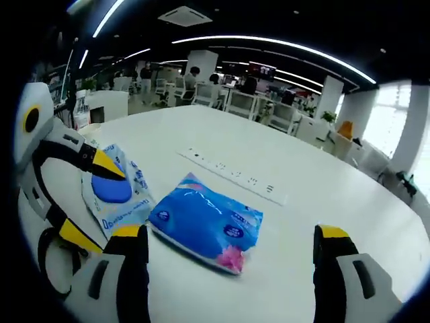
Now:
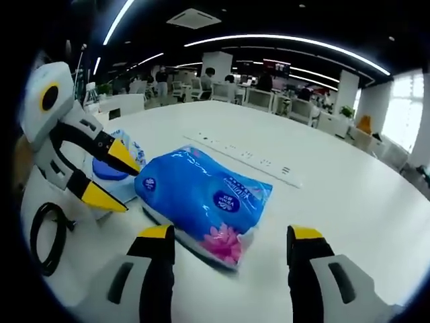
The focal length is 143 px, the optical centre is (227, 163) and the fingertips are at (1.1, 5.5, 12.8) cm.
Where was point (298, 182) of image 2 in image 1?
[282, 200]
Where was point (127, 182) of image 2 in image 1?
[136, 207]
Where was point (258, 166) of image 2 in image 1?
[246, 185]
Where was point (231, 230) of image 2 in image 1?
[235, 248]
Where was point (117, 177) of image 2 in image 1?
[122, 200]
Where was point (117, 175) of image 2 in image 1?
[122, 199]
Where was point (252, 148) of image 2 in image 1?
[240, 165]
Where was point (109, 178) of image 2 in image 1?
[114, 201]
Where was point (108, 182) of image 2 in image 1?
[113, 206]
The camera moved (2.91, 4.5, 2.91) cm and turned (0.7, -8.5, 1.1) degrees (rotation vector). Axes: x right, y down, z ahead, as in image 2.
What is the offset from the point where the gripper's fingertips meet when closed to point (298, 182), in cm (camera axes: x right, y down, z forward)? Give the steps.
In image 1: (282, 200)
Lens distortion: too large to triangulate
Depth ≈ 22.9 cm
Right of the camera ≈ 12.7 cm
Down from the camera ≈ 3.4 cm
From the fingertips = (right, down, depth) - fingertips = (12.7, 3.4, 22.9) - (1.1, 5.5, 12.8) = (11.6, -2.1, 10.1) cm
Is that point where the fingertips would close? no
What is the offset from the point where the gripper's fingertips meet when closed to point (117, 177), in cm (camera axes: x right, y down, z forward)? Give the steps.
In image 1: (122, 200)
Lens distortion: large, but it has little effect on this depth
Corrected for the turn = (122, 200) rotated by (-0.7, 8.5, -1.1) degrees = (152, 200)
Parallax in x = 152 - 117 = 35 px
Pixels from centre = 152 - 227 = -75 px
Depth = (focal length * move right - pixels from centre * move ahead) / parallax = (143 * 2.91 - (-75) * 2.91) / 35 = (416.13 - (-218.25)) / 35 = 634.38 / 35 = 18.1 cm
Right of the camera ≈ -17.8 cm
Down from the camera ≈ 2.4 cm
From the fingertips = (right, down, depth) - fingertips = (-17.8, 2.4, 18.1) - (1.1, 5.5, 12.8) = (-18.9, -3.1, 5.3) cm
Is that point where the fingertips would close? no
